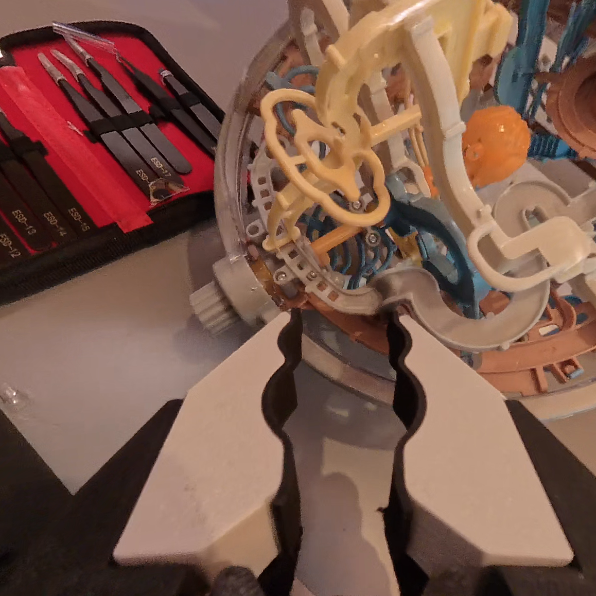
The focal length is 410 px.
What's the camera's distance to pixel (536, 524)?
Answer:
roughly 58 mm
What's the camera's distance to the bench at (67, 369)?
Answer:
roughly 196 mm
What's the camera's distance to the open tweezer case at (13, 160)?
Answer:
roughly 246 mm
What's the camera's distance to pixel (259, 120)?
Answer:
roughly 209 mm
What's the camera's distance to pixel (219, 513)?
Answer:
roughly 66 mm
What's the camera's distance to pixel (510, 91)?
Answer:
roughly 167 mm
